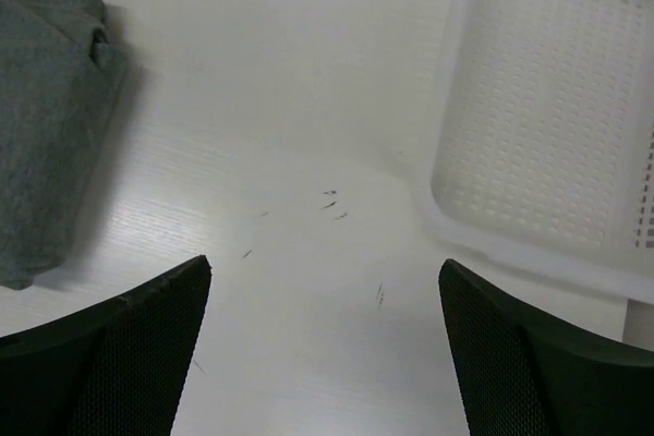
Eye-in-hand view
Can you tell me the distance from the gripper's fingers to the grey fabric located at [52, 71] in inches?
Answer:
approximately 10.6 inches
Give me the fingertip distance to the basket located at [549, 177]. Measure in inches.
Answer:
approximately 12.7 inches
